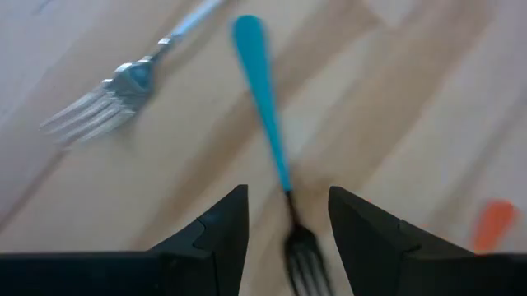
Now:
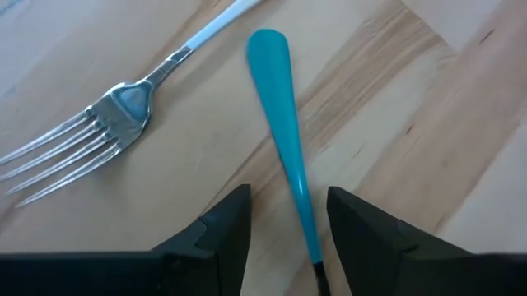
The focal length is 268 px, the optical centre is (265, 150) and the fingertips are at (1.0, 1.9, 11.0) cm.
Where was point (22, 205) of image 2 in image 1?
[67, 150]
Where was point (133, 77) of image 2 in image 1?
[137, 57]
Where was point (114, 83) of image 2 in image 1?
[122, 63]
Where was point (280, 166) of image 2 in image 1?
[257, 115]
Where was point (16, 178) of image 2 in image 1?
[61, 131]
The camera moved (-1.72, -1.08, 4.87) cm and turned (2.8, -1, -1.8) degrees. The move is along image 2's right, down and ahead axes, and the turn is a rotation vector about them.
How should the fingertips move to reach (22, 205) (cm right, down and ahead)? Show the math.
Match in image 1: (67, 150)
Lens distortion: small
Without the rotation = (67, 150) rotated by (-2.8, 1, 1.8) degrees = (74, 157)
Parallax in x = 74 - 22 = 52 px
Pixels from centre = 74 - 265 = -191 px
Depth = (focal length · move right - pixels from centre · move ahead) / parallax = (268 · (-1.72) - (-191) · 4.87) / 52 = (-460.96 - (-930.17)) / 52 = 469.21 / 52 = 9.0 cm
Right of the camera = (x - centre x) · depth / focal length = (22 - 265) · 9.0 / 268 = -8.2 cm
Down from the camera = (y - centre y) · depth / focal length = (205 - 150) · 9.0 / 268 = 1.8 cm
From the fingertips = (right, down, depth) - fingertips = (-8.2, 1.8, 9.0) - (1.0, 1.9, 11.0) = (-9.2, -0.1, -2.0) cm
If I closed now, would that point be between the fingertips? no
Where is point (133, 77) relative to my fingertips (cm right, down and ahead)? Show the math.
Match in image 1: (137, 57)
Lens distortion: too large to triangulate
Estimated depth ≈ 9.8 cm
Right of the camera = (x - centre x) · depth / focal length = (133 - 265) · 9.8 / 268 = -4.8 cm
Down from the camera = (y - centre y) · depth / focal length = (77 - 150) · 9.8 / 268 = -2.7 cm
From the fingertips = (right, down, depth) - fingertips = (-4.8, -2.7, 9.8) - (1.0, 1.9, 11.0) = (-5.8, -4.6, -1.2) cm
If I closed now, would that point be between the fingertips? no
